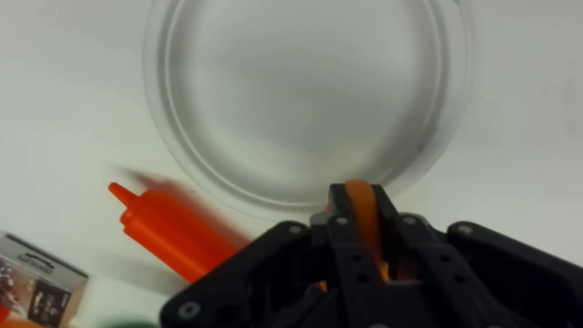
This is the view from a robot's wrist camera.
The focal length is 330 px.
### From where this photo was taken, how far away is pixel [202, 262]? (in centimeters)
Estimated at 21.6 cm.

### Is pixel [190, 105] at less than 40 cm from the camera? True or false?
True

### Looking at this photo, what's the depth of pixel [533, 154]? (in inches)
Approximately 7.7 in.

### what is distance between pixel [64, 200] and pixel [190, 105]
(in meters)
Approximately 0.133 m.

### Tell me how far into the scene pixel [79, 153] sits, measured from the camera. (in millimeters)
I'd say 239 mm.

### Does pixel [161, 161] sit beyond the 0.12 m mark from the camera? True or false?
True

